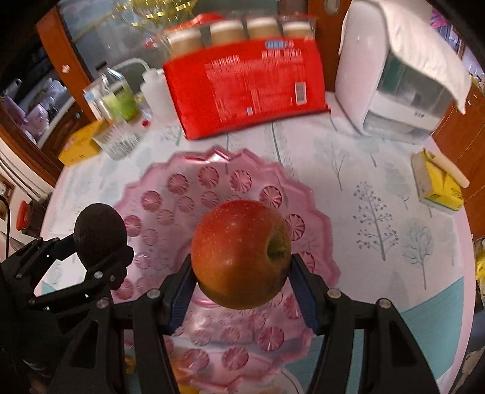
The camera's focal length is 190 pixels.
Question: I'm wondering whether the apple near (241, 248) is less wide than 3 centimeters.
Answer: nope

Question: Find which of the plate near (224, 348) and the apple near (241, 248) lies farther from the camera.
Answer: the plate

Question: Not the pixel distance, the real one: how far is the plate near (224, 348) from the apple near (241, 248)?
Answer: around 149 millimeters

